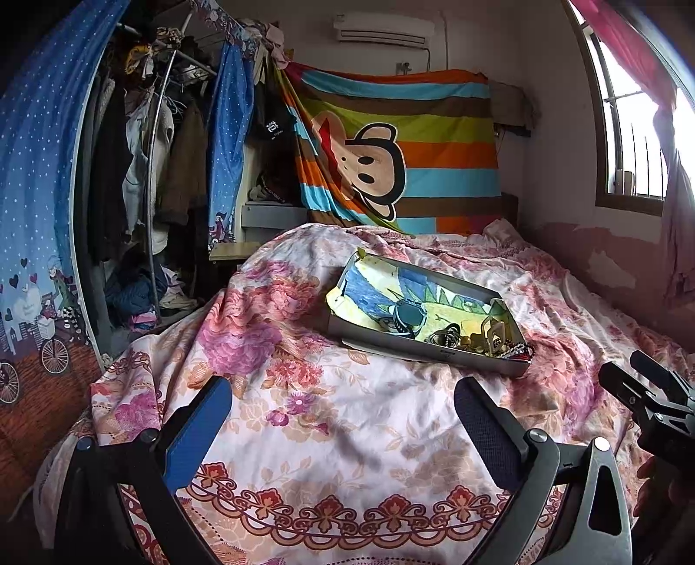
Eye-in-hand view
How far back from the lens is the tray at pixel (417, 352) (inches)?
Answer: 15.0
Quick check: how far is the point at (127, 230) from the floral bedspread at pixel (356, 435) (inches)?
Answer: 42.2
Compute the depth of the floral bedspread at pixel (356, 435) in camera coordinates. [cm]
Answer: 24.1
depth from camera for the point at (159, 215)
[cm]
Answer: 76.4
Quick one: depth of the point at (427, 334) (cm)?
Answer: 43.4
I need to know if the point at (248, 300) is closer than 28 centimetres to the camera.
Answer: no
